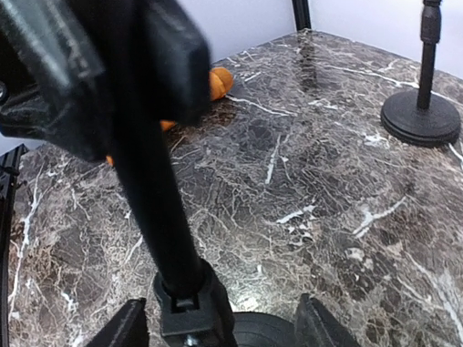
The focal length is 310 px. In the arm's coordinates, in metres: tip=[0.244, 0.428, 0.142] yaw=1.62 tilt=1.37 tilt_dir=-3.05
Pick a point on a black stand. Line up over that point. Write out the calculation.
Black stand: pixel (421, 118)
Spot straight below the gripper: (222, 314)
Offset right in the image: about 0.220 m
Offset up in the image: about 0.238 m
Image right, in the arm's axes = (cos(yaw), sin(yaw)) = (cos(1.62), sin(1.62)) = (-0.049, 0.999)
Image up, in the arm's axes = (-sin(yaw), cos(yaw)) = (-0.999, -0.049)
Move = offset right * image right + offset up * image up = 0.220 * (-0.049, 0.999) + 0.238 * (-0.999, -0.049) = (-0.249, 0.208) m
New position = tip + move = (0.244, 0.428) + (-0.249, 0.208) = (-0.005, 0.636) m
Length of the move = sqrt((-0.249)^2 + 0.208^2) = 0.324 m
Already lined up (within 0.02 m)? 0.324 >= 0.02, so no
